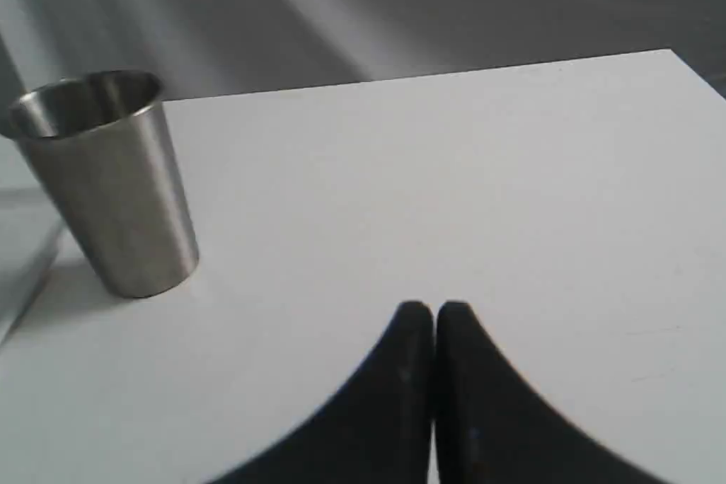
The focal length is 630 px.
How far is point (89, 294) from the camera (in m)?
0.41
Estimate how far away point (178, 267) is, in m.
0.41
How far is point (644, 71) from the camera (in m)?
0.71
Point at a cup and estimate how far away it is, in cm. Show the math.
Position in the image: (139, 224)
Edges: (61, 80), (193, 270)
Span in pixels = √((193 − 61)² + (270 − 80)²) = 231 px
Actual span ≈ 13.9 cm
Depth = focal length × actual span ÷ span in pixels = 630 × 13.9 ÷ 231 = 37.9 cm
